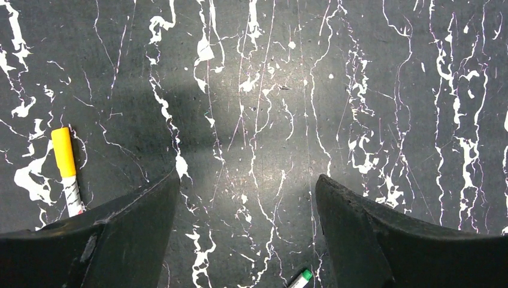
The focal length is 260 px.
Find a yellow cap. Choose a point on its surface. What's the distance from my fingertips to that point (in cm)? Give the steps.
Where the fingertips would meet: at (245, 179), depth ≈ 14.9 cm
Yellow cap: at (60, 135), depth ≈ 21.0 cm
Forward = object depth - fingertip depth = 21.0 - 14.9 = 6.1 cm
Right of the fingertips ≈ -15.3 cm
Down from the fingertips ≈ -2.8 cm
Distance = √(forward² + right² + down²) = √(6.1² + (-15.3)² + (-2.8)²) = 16.7 cm
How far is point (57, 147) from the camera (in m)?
0.211
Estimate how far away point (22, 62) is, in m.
0.205
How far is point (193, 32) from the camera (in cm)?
22.2
